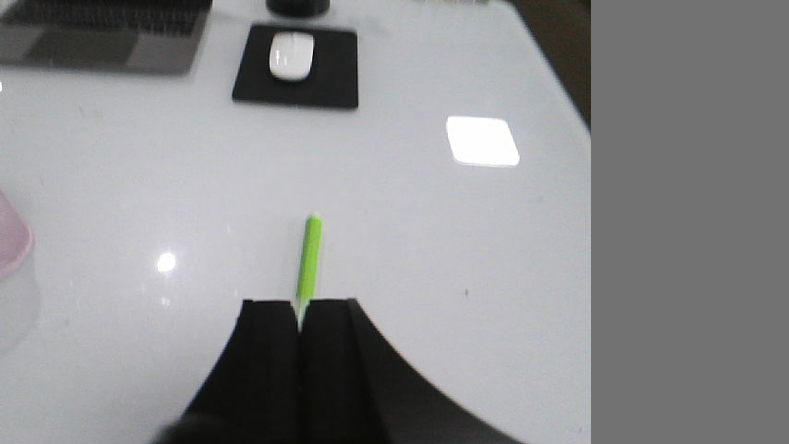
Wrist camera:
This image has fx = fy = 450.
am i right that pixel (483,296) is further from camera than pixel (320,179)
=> Nope.
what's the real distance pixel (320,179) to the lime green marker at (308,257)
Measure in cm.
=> 10.7 cm.
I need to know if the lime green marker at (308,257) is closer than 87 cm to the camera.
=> Yep.
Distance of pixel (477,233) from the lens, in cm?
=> 45.7 cm.
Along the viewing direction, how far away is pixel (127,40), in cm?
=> 62.5 cm.
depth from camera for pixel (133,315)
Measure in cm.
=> 38.7 cm.
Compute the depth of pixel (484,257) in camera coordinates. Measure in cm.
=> 43.9 cm.
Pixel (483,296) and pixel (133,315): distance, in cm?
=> 30.8 cm.
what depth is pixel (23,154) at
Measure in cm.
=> 49.6 cm.
